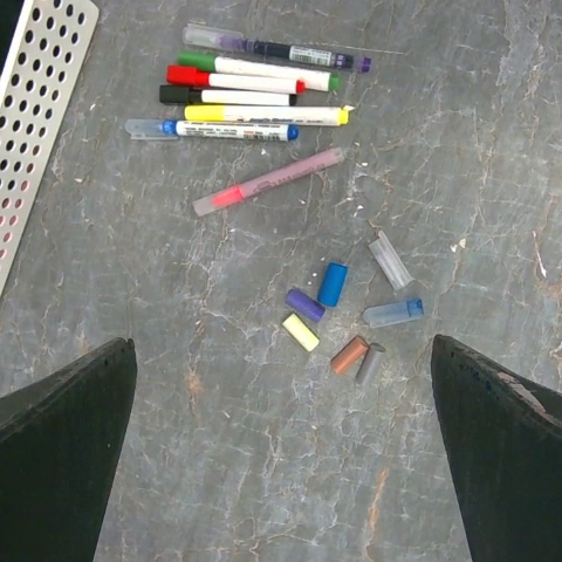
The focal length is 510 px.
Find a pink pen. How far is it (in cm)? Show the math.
Position in the image: (326, 158)
Opposite edges: (194, 209), (344, 152)
Apparent size = √((344 - 194)² + (209 - 152)²) = 160 px
Real size ≈ 12.0 cm
Depth = focal length × real size / apparent size = 510 × 12.0 / 160 = 38.2 cm
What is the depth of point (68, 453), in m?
0.102
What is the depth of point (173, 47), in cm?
38.6
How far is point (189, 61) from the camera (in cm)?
37.5
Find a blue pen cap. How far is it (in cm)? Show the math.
Position in the image: (329, 293)
Opposite edges: (325, 304), (339, 263)
Apparent size = √((339 - 325)² + (304 - 263)²) = 43 px
Real size ≈ 3.2 cm
Depth = focal length × real size / apparent size = 510 × 3.2 / 43 = 38.0 cm
